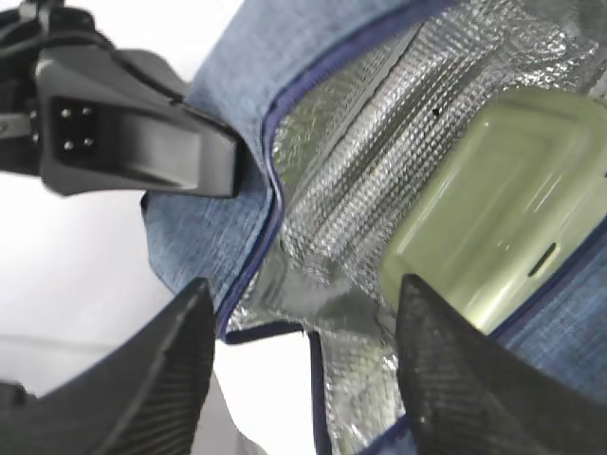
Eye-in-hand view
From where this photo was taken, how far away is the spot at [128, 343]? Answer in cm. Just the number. 8.4
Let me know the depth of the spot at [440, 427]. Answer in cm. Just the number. 8.6
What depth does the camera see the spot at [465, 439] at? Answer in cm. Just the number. 7.4
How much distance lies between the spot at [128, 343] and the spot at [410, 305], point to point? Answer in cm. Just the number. 5.9
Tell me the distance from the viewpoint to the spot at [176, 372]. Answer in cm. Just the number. 8.9
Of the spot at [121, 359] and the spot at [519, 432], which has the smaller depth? spot at [519, 432]
